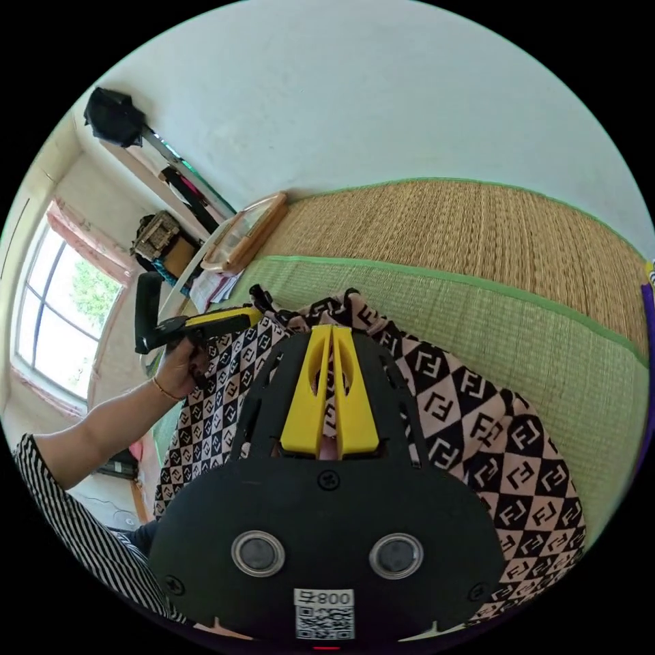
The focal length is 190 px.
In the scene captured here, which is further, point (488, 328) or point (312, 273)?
point (312, 273)

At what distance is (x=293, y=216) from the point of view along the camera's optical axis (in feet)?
1.903

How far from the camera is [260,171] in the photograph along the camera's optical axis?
570mm

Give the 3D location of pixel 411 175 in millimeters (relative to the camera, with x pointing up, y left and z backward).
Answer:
(386, -202, -364)

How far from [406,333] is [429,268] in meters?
0.115

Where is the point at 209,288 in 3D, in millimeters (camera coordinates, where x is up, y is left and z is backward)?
(163, 482, -663)

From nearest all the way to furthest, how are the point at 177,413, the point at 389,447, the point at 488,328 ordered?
the point at 389,447 → the point at 488,328 → the point at 177,413

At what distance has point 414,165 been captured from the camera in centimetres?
33.7

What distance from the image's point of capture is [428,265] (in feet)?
0.862

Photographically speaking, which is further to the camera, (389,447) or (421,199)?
(421,199)

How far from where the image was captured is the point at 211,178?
0.702 metres

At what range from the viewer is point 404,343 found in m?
0.216

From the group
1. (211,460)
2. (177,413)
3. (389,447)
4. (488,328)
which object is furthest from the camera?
(177,413)

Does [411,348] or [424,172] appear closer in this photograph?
[411,348]

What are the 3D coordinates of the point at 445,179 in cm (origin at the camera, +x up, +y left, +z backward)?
(34.9, -26.4, -31.5)

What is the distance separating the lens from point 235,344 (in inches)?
16.03

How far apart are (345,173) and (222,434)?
72.4 centimetres

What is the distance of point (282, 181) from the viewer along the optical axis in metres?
0.585

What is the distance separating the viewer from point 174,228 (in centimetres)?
151.7

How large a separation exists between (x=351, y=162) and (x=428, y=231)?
1.113 feet

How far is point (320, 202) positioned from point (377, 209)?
0.802 feet

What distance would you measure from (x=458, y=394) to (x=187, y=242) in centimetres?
273.6

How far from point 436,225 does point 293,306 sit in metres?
0.308
